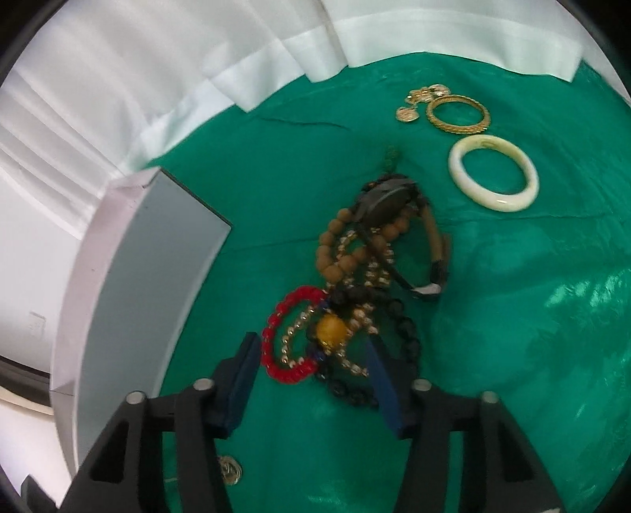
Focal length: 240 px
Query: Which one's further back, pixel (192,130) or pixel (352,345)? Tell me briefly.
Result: As for pixel (192,130) and pixel (352,345), the farther away is pixel (192,130).
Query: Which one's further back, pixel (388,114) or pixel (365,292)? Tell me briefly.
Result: As for pixel (388,114) and pixel (365,292), the farther away is pixel (388,114).
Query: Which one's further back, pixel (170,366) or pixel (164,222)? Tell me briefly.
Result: As for pixel (170,366) and pixel (164,222), the farther away is pixel (170,366).
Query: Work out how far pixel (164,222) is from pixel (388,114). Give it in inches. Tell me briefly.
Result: Measured in 3D, the distance from pixel (164,222) to pixel (388,114) is 9.4 in.
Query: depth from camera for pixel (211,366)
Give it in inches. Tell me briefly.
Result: From the viewpoint of this photo, pixel (211,366) is 7.1 in away.
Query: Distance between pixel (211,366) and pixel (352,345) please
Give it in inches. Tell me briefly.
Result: Pixel (352,345) lies at a distance from pixel (211,366) of about 4.8 in.
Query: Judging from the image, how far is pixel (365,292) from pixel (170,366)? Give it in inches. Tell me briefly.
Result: Straight-line distance, pixel (365,292) to pixel (170,366): 8.0 in.
